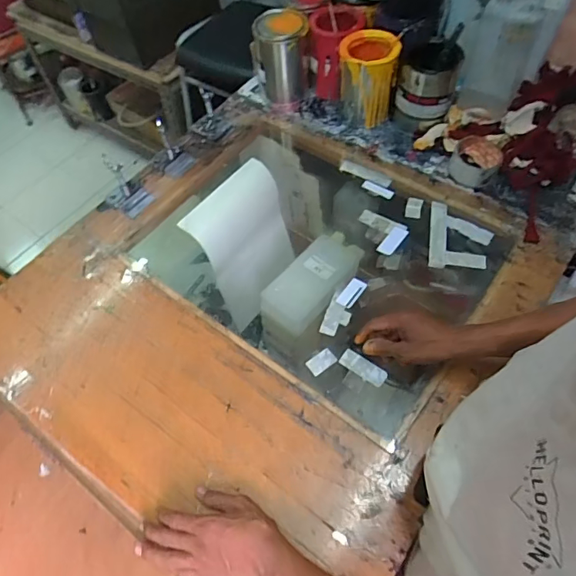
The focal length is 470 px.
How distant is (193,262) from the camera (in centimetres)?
146.7

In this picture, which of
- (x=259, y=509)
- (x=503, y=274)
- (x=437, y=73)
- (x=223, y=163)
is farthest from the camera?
(x=223, y=163)

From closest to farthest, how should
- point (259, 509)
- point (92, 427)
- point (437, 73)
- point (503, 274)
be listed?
1. point (259, 509)
2. point (92, 427)
3. point (503, 274)
4. point (437, 73)

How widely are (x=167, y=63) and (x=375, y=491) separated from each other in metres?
1.357

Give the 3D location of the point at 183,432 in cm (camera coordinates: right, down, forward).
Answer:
(-14.3, 19.6, 63.5)

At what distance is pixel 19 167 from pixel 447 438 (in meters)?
1.943

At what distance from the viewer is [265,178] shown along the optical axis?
0.890 metres

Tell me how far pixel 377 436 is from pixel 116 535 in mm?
348

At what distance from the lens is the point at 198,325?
2.379 ft

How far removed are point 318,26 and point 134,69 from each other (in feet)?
2.702

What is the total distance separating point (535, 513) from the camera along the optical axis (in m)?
0.277

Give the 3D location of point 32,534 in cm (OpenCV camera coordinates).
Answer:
(-31.2, 30.1, 56.6)

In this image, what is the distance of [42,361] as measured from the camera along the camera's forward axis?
702mm

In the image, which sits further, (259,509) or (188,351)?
(188,351)

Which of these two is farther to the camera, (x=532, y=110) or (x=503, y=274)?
(x=532, y=110)

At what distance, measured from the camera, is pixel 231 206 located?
863mm

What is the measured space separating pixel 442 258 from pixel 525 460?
0.505m

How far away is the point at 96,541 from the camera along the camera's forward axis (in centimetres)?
56.2

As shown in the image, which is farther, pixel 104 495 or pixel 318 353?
pixel 318 353

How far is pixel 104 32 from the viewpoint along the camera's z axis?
4.571 ft

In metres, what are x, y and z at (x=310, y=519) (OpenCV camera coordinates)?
(0.027, 0.284, 0.574)

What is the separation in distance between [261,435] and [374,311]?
25.5 centimetres

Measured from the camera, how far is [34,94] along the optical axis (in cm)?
204.5
